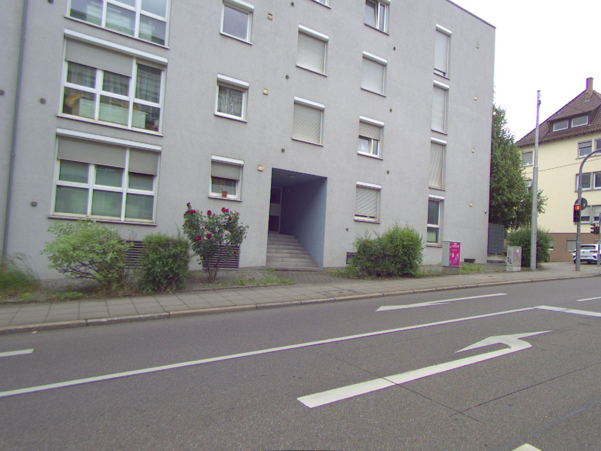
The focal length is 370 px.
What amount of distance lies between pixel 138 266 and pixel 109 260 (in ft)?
2.18

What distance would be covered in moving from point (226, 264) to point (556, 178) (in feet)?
117

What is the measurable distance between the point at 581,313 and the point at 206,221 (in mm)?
8941

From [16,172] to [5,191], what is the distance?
21.9 inches

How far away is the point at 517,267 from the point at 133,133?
16510mm

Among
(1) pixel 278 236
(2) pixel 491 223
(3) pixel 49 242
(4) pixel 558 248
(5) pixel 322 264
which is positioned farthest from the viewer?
(4) pixel 558 248

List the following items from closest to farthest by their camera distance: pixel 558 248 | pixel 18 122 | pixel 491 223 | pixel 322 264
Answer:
pixel 18 122
pixel 322 264
pixel 491 223
pixel 558 248

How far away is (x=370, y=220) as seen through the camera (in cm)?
1616

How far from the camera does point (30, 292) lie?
8.54 metres

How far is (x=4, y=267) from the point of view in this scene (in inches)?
355

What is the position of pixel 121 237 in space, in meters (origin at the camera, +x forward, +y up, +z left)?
(9.14, -0.29, 4.38)

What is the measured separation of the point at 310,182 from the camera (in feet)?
52.4

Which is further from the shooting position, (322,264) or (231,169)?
(322,264)

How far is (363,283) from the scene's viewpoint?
11306 mm

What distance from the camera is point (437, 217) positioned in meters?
18.6

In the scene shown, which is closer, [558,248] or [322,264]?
[322,264]

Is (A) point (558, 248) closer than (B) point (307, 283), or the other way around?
(B) point (307, 283)

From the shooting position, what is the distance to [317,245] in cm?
1510

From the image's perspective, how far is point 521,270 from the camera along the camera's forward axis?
51.6 feet

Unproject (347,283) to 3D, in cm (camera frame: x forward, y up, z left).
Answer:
(1114, -168, -142)

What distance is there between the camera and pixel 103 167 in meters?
11.3

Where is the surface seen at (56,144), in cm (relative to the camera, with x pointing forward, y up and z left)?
(1060, 221, 691)

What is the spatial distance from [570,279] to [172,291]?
544 inches
